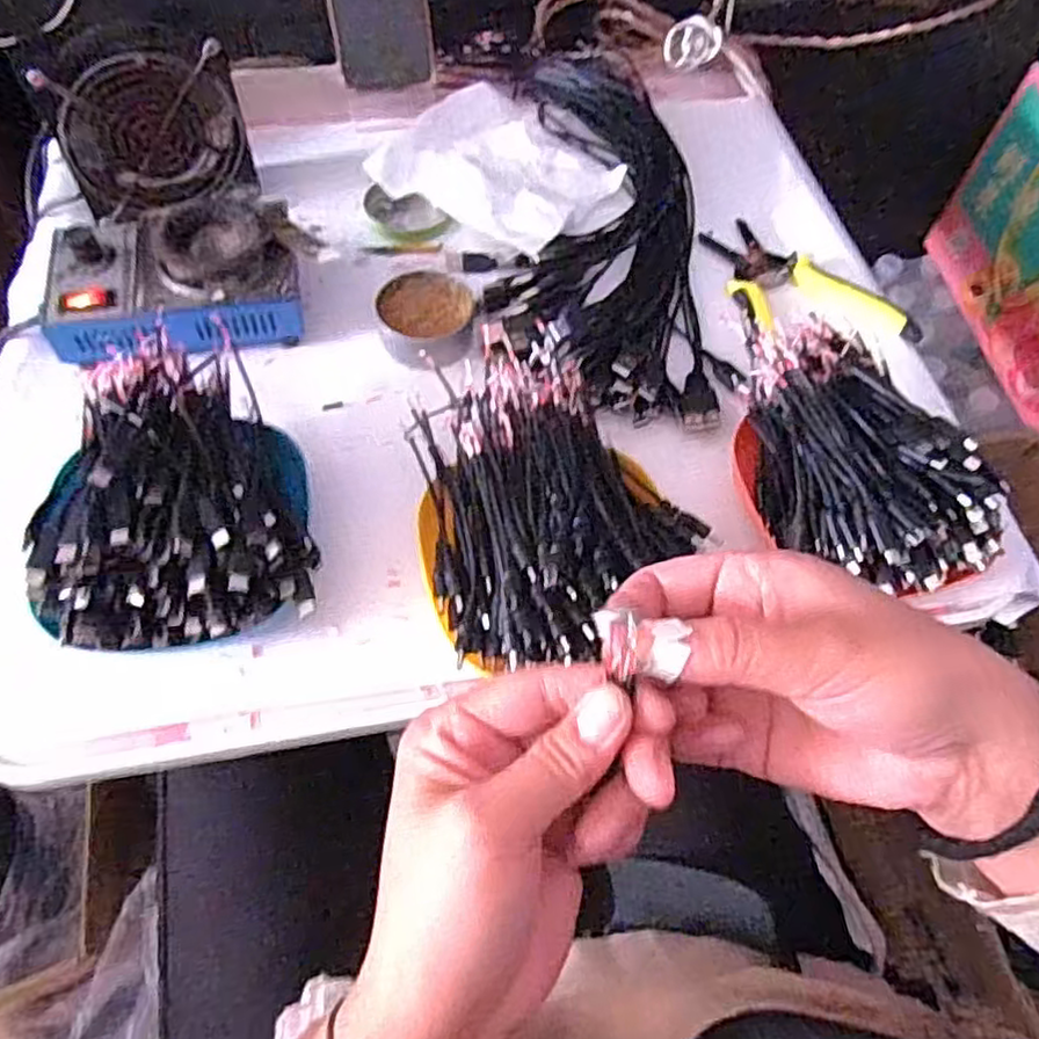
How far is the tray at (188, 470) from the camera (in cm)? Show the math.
Opposite edges: (163, 327), (163, 649)
Actual span ~ 17.2 cm
Span in pixels = 649 - 327 = 322 px
Focal length ~ 780 px
Depth = focal length * actual span / span in pixels = 780 * 17.2 / 322 = 41.7 cm
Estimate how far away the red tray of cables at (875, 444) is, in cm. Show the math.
Opposite edges: (748, 339), (998, 555)
Actual span ~ 18.7 cm
Span in pixels = sqrt((998 - 748)**2 + (555 - 339)**2) = 330 px
Depth = focal length * actual span / span in pixels = 780 * 18.7 / 330 = 44.2 cm
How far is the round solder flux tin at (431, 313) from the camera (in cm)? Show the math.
Opposite edges: (373, 306), (476, 306)
Actual span ~ 6.9 cm
Span in pixels = 476 - 373 = 103 px
Depth = focal length * actual span / span in pixels = 780 * 6.9 / 103 = 52.3 cm
